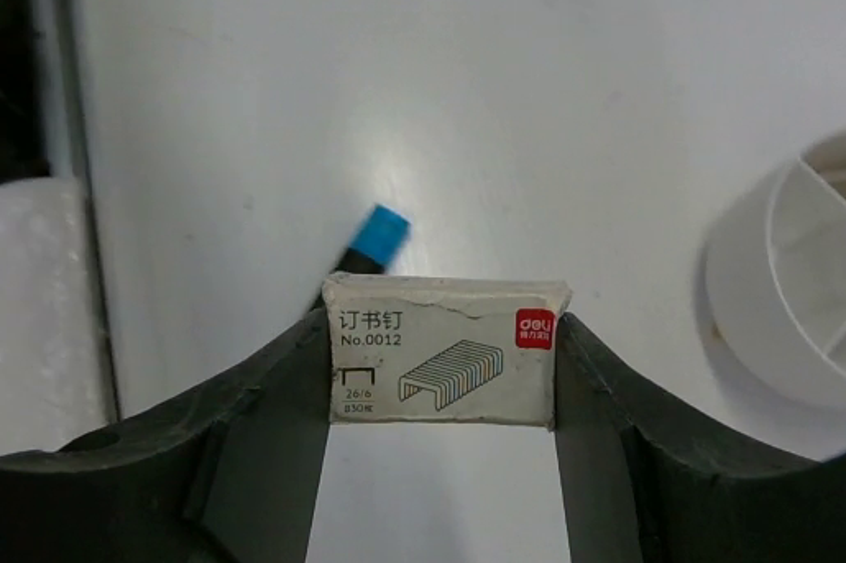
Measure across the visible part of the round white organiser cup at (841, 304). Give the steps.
Physical size ≈ 14.6 cm
Edge pixels: (841, 133), (841, 406)
Apparent size = 406 - 133 = 273 px
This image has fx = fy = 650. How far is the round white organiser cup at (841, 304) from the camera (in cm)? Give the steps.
Distance = focal length * physical size / apparent size = 650 * 14.6 / 273 = 34.8 cm
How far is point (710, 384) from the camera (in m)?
0.393
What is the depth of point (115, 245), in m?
0.381
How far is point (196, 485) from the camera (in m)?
0.073
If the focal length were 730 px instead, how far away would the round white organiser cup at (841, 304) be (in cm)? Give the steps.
Distance = focal length * physical size / apparent size = 730 * 14.6 / 273 = 39.0 cm
